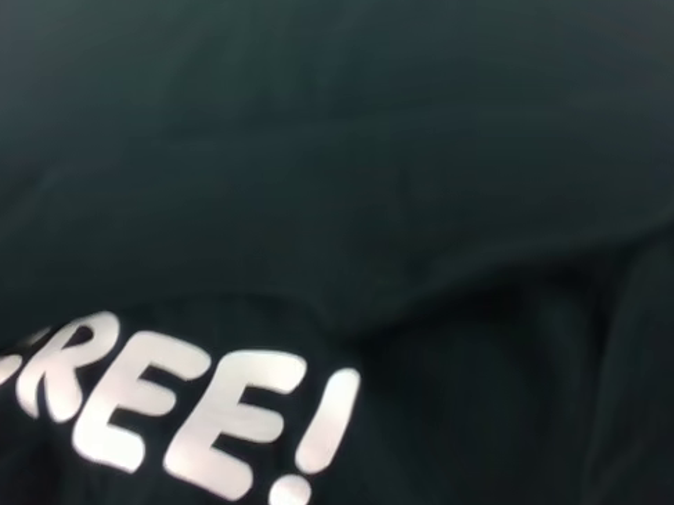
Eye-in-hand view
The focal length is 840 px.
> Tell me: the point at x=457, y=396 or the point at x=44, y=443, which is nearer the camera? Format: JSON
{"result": "point at x=457, y=396"}
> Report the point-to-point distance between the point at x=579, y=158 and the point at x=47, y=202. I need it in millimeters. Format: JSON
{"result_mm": 254}
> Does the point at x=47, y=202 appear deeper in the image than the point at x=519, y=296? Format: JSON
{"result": true}
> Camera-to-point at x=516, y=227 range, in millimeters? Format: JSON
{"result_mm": 284}
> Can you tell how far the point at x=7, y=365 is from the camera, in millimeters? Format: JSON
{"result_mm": 347}
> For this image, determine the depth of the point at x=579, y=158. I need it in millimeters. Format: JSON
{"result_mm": 292}
